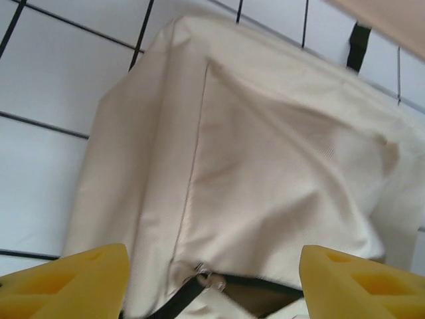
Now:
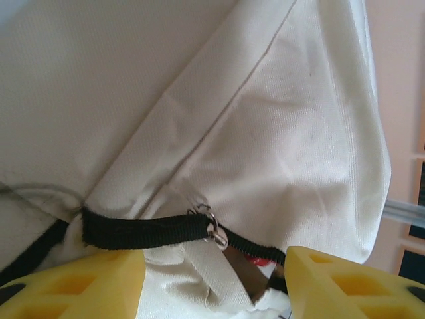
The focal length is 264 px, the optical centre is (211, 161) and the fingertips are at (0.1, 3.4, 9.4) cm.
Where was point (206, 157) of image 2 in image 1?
[190, 232]
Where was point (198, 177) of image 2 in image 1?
[190, 248]
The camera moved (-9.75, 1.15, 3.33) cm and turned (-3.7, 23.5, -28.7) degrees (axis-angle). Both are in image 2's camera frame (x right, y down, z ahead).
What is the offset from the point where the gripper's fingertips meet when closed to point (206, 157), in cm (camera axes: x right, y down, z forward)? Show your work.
In image 1: (190, 232)
Lens distortion: small
Corrected for the turn = (190, 232) rotated by (3.7, -23.5, 28.7) degrees = (42, 173)
Disparity in x = 42 - 206 = -164 px
Pixels from centre = 42 - 211 = -169 px
Depth = (focal length * move right - pixels from centre * move ahead) / disparity = (264 * (-9.75) - (-169) * 3.33) / (-164) = (-2574 - (-562.77)) / (-164) = -2011.23 / (-164) = 12.3 cm
Right of the camera = (x - centre x) * depth / focal length = (206 - 211) * 12.3 / 264 = -0.2 cm
Down from the camera = (y - centre y) * depth / focal length = (157 - 161) * 12.3 / 264 = -0.2 cm
Offset = (right, down, depth) - fingertips = (-0.2, -0.2, 12.3) - (0.1, 3.4, 9.4) = (-0.3, -3.6, 2.9) cm
Would closing now pinch that exact spot? no
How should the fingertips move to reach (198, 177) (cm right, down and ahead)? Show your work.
In image 1: (190, 248)
Lens distortion: small
Corrected for the turn = (190, 248) rotated by (3.7, -23.5, 28.7) degrees = (33, 189)
Disparity in x = 33 - 198 = -165 px
Pixels from centre = 33 - 211 = -178 px
Depth = (focal length * move right - pixels from centre * move ahead) / disparity = (264 * (-9.75) - (-178) * 3.33) / (-165) = (-2574 - (-592.74)) / (-165) = -1981.26 / (-165) = 12.0 cm
Right of the camera = (x - centre x) * depth / focal length = (198 - 211) * 12.0 / 264 = -0.6 cm
Down from the camera = (y - centre y) * depth / focal length = (177 - 161) * 12.0 / 264 = 0.7 cm
Offset = (right, down, depth) - fingertips = (-0.6, 0.7, 12.0) - (0.1, 3.4, 9.4) = (-0.7, -2.7, 2.6) cm
Would closing now pinch that exact spot? no
